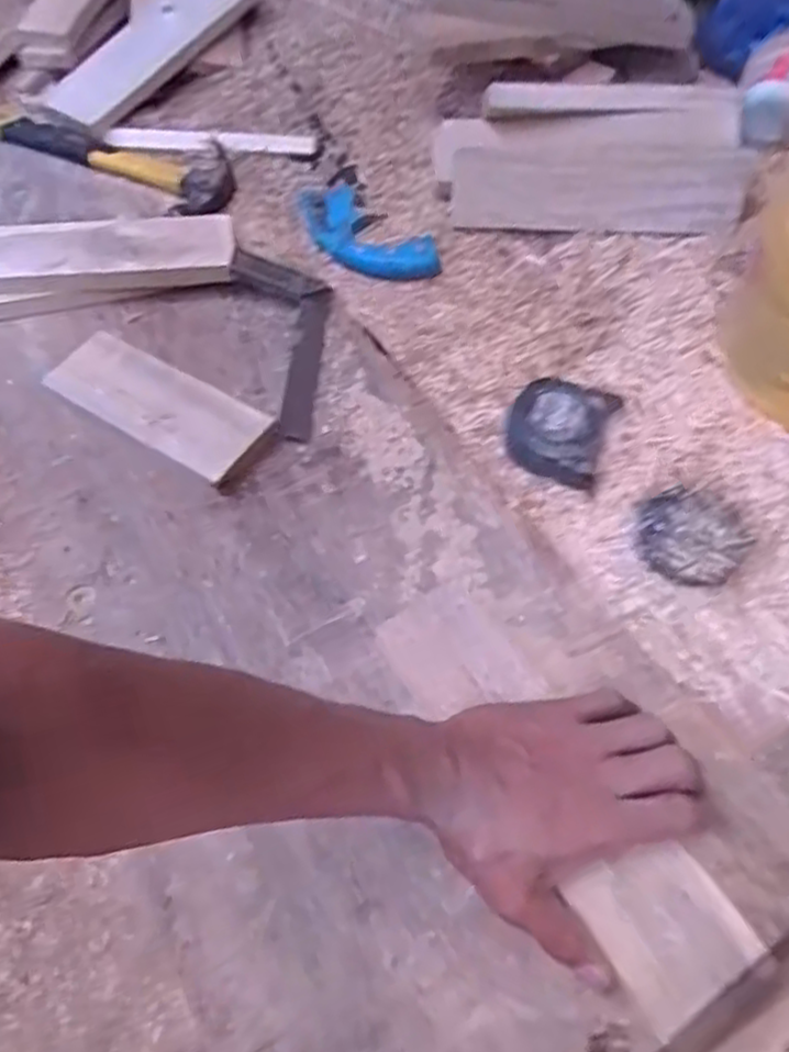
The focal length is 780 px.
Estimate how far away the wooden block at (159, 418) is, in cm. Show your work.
Endpoints: (69, 354), (251, 456)
Actual size ≈ 17.4 cm
Size in the image = √((251 − 69)² + (456 − 354)²) = 209 px
Depth = focal length × actual size ÷ size in the image = 780 × 17.4 ÷ 209 = 64.9 cm
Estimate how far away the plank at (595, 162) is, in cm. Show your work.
Endpoints: (434, 172), (758, 158)
Actual size ≈ 30.9 cm
Size in the image = √((758 − 434)² + (172 − 158)²) = 324 px
Depth = focal length × actual size ÷ size in the image = 780 × 30.9 ÷ 324 = 74.4 cm
